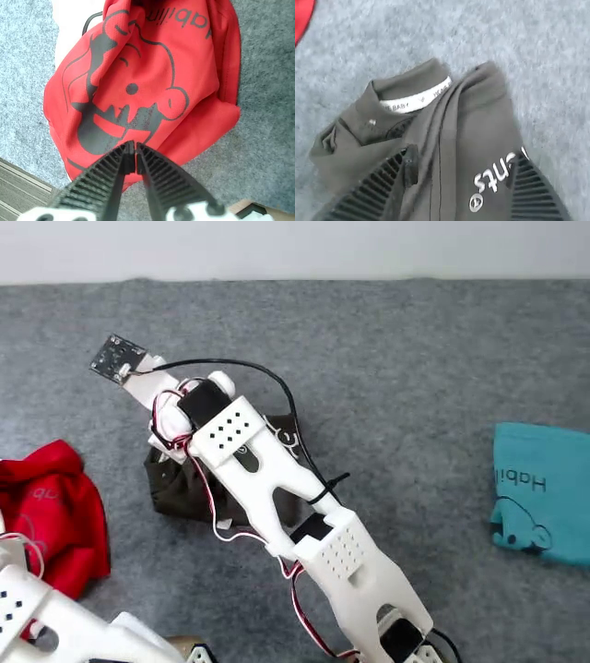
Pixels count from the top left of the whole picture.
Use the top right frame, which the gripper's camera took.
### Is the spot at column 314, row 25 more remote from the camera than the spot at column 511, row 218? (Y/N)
Y

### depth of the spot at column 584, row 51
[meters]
0.23 metres

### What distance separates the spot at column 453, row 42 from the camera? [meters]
0.21 metres

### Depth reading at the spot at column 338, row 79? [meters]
0.20 metres

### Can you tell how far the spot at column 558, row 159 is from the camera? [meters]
0.22 metres

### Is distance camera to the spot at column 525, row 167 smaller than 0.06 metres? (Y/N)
N

